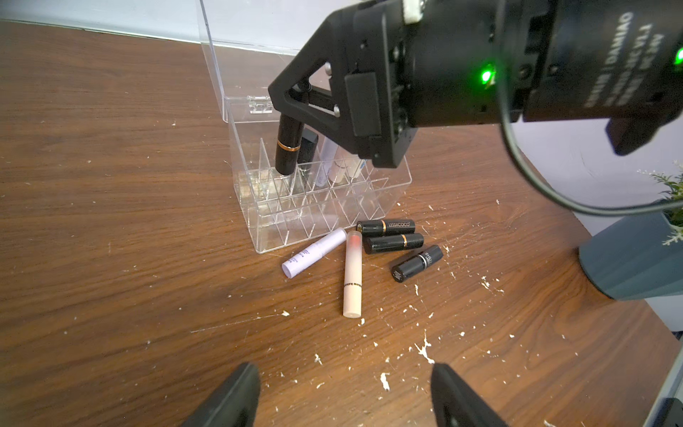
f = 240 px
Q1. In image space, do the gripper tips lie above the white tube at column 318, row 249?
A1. no

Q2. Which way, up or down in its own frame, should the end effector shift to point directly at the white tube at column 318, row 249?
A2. down

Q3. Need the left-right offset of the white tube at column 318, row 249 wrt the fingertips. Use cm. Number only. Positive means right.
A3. -2.5

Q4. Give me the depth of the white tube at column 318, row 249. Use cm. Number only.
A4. 26.1

